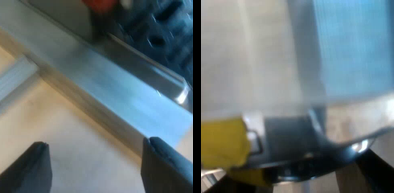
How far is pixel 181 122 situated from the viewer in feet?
0.800

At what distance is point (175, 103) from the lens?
256mm

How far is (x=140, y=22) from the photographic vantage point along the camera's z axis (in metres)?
0.308

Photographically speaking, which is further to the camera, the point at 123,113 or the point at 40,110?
the point at 40,110

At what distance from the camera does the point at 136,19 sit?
310mm

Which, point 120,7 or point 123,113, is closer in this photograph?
point 123,113

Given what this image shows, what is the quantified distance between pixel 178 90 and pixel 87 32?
0.123 meters

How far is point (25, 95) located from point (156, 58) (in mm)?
170

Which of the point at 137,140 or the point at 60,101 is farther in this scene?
the point at 60,101

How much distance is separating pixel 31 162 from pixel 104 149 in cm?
19.6

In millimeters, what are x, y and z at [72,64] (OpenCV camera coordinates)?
(-27, -37, 280)

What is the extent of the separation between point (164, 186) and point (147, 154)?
2.0cm

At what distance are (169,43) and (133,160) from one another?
14.0 centimetres

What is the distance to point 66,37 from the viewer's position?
302 millimetres

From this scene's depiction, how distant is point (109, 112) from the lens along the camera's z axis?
257 millimetres

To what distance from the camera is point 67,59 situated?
11.18 inches

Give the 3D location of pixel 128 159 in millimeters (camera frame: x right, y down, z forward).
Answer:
(35, 71, 275)

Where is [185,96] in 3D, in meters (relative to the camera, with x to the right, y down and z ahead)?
(0.093, 0.000, 0.260)

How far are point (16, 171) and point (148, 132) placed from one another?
0.173m

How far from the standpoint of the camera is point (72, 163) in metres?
0.271

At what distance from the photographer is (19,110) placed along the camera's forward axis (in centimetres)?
30.5
